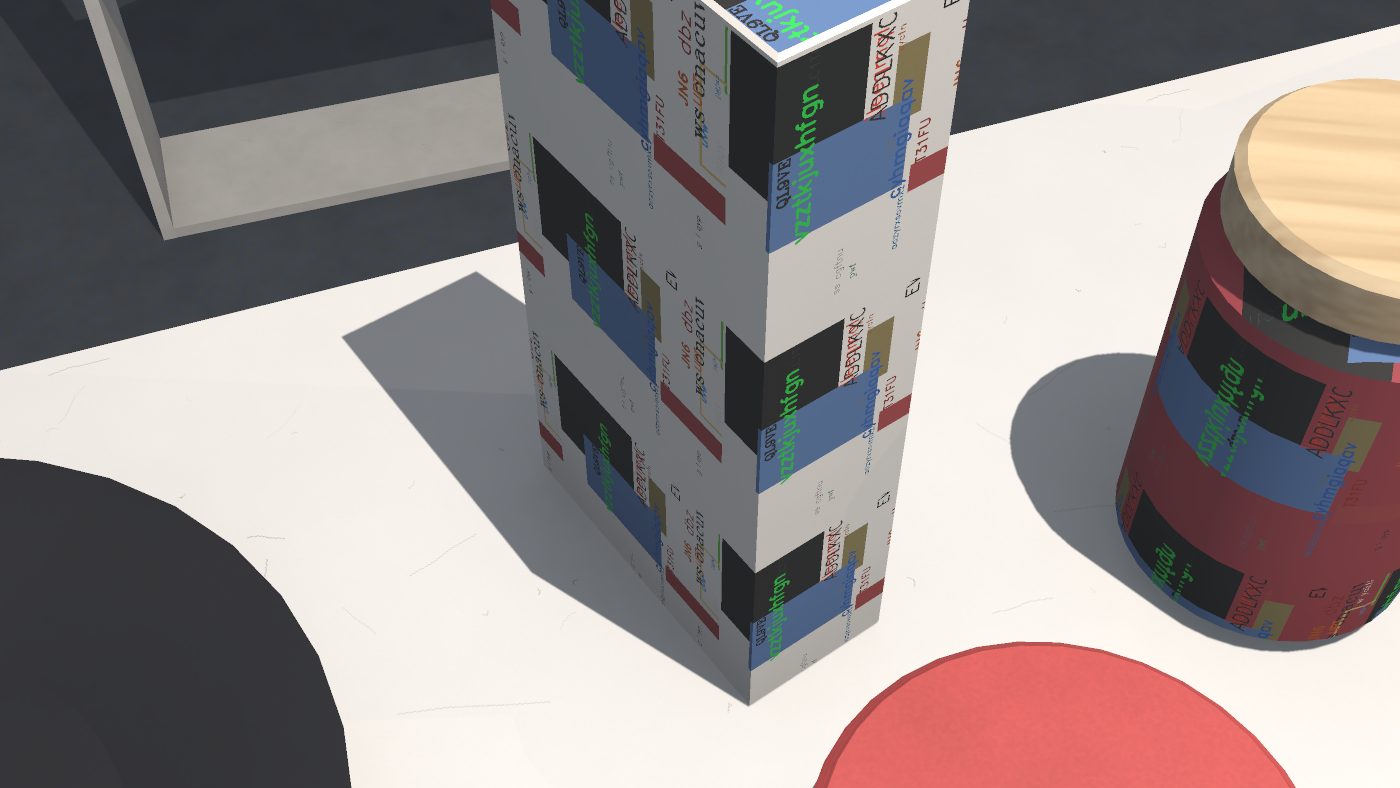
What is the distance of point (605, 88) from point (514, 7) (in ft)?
0.095

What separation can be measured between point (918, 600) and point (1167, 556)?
5.6 cm

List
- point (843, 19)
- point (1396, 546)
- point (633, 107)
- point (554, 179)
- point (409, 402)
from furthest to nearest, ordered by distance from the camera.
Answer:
1. point (409, 402)
2. point (1396, 546)
3. point (554, 179)
4. point (633, 107)
5. point (843, 19)

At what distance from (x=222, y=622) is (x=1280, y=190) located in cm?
23.4

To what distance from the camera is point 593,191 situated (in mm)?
303

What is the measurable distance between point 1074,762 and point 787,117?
4.00 inches

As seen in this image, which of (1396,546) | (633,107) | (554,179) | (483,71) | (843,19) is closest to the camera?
(843,19)

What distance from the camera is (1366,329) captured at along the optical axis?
0.973 ft

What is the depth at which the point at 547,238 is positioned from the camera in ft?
1.091

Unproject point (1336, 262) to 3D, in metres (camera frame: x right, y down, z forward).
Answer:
(0.112, -0.023, 0.293)

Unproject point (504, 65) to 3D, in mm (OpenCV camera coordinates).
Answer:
(-37, -61, 310)

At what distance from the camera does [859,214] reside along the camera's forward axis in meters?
0.266

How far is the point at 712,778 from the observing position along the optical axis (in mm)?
350

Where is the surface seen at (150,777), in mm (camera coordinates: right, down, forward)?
(-114, 79, 343)

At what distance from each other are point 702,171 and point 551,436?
13.8 centimetres

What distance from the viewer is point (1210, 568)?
1.171 ft

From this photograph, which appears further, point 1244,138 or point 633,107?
point 1244,138

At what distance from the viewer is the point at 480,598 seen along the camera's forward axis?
38.0 centimetres

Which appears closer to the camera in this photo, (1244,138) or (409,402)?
(1244,138)

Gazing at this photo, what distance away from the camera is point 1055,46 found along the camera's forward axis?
1.974m

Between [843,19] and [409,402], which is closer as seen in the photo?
[843,19]

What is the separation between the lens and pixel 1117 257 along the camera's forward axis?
1.485 feet

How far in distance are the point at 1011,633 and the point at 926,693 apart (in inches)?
5.25
